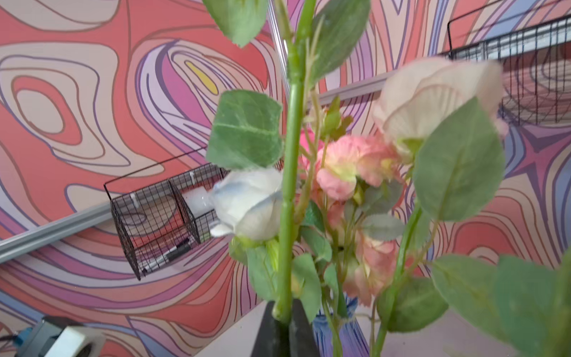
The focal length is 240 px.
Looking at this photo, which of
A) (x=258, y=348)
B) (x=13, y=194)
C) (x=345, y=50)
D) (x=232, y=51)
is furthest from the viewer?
(x=232, y=51)

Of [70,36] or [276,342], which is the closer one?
[276,342]

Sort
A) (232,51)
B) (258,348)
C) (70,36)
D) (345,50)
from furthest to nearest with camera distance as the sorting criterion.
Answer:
(232,51)
(70,36)
(345,50)
(258,348)

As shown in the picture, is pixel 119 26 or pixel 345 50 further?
pixel 119 26

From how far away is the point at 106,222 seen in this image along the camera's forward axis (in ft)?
1.67

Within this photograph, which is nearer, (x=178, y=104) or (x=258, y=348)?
(x=258, y=348)

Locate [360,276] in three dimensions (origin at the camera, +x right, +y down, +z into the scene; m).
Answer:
(0.053, 0.065, 0.172)

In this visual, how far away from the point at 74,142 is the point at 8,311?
0.31 meters

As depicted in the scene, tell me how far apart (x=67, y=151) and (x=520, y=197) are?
85.0cm

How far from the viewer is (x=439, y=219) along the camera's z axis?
13.7 centimetres

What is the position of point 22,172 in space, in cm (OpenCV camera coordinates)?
(-48.6, -1.1, 43.1)

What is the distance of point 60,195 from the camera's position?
46.2cm

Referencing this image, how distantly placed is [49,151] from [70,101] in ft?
0.32

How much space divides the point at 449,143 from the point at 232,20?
4.76 inches

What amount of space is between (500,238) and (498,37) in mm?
338

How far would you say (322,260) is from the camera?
177 mm

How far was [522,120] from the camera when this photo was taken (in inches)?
15.65

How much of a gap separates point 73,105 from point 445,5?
2.350ft

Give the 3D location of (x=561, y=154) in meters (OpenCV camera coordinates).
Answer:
(0.422, -0.035, 0.376)

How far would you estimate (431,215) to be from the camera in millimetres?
138

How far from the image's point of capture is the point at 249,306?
723 mm

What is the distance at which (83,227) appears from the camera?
466 millimetres

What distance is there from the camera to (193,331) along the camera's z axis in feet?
2.07
